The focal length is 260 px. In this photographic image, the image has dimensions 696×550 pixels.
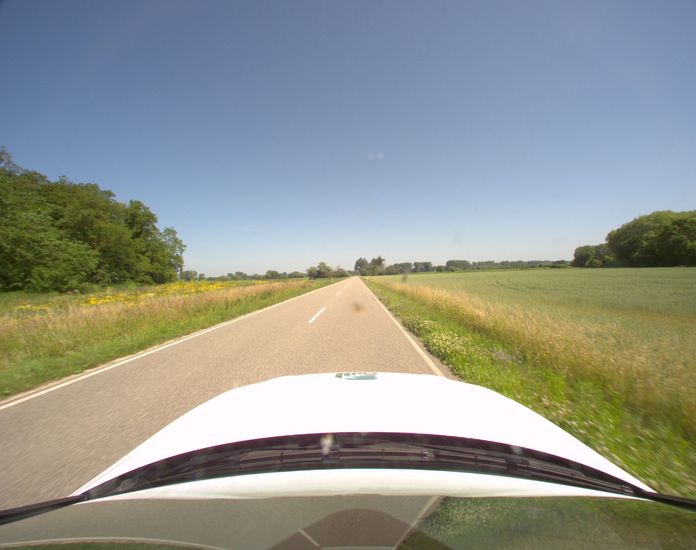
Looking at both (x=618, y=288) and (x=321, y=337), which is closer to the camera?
(x=321, y=337)

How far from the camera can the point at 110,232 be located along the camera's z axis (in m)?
44.3

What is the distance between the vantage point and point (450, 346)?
487cm

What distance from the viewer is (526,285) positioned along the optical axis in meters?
28.3

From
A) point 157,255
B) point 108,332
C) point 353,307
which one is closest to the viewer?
point 108,332

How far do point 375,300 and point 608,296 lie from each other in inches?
626

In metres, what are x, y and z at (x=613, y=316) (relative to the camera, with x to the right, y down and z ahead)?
(10.63, 1.73, 10.63)

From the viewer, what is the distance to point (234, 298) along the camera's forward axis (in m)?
15.2

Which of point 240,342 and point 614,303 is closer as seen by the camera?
point 240,342

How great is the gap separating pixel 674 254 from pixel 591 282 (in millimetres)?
85416

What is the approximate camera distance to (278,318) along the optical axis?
971 cm

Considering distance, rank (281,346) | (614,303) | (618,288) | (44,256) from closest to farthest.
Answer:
(281,346), (614,303), (618,288), (44,256)

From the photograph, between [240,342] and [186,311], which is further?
[186,311]

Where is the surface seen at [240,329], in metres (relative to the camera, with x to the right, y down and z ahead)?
(-3.38, 1.66, 7.86)

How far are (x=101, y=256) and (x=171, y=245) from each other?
86.0ft

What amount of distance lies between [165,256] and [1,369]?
212 feet

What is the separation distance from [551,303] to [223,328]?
17.1 meters

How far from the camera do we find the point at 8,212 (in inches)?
1150

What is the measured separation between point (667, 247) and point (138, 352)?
115021 mm

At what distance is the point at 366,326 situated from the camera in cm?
768

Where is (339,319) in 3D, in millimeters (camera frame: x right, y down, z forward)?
(-463, 1589, 9143)

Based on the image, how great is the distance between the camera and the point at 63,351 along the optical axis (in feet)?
22.1

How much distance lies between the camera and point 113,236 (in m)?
43.5
